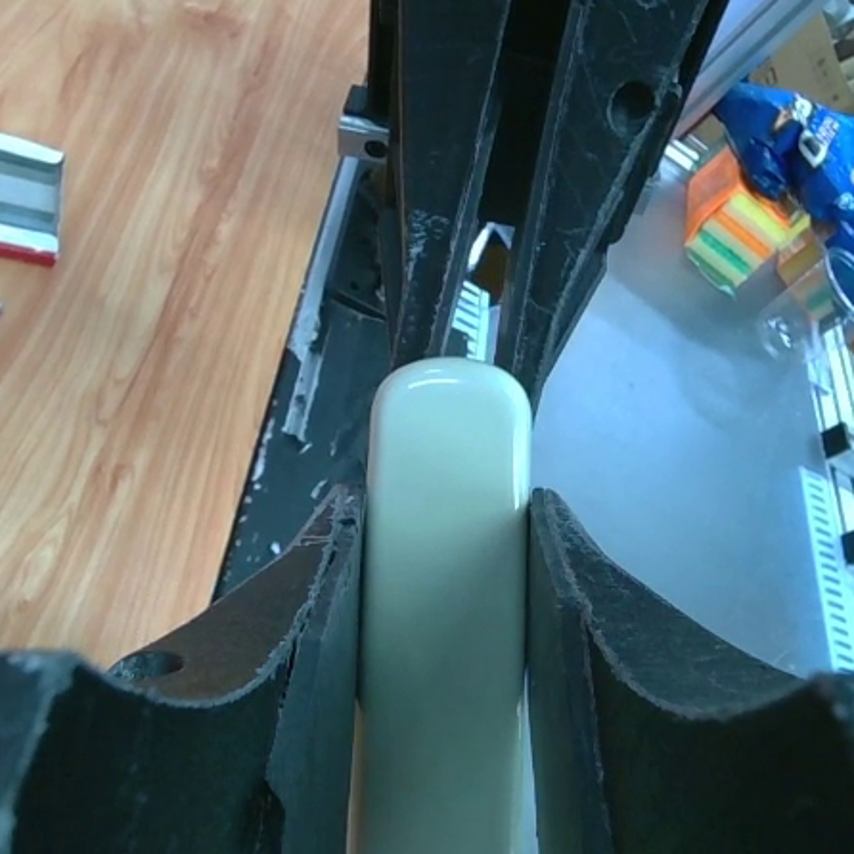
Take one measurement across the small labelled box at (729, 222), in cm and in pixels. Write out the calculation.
Physical size ≈ 8.6 cm
Endpoints: (689, 259), (760, 195)
Size in the image = sqrt((760 - 689)^2 + (259 - 195)^2) = 96 px
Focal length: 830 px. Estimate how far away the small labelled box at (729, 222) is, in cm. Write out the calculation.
Distance from the camera = focal length * physical size / size in the image = 830 * 8.6 / 96 = 74.4 cm
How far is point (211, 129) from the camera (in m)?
0.520
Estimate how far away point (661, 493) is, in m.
0.606
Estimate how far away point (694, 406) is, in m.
0.682
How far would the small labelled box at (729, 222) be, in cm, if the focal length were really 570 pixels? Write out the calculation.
Distance from the camera = focal length * physical size / size in the image = 570 * 8.6 / 96 = 51.1 cm
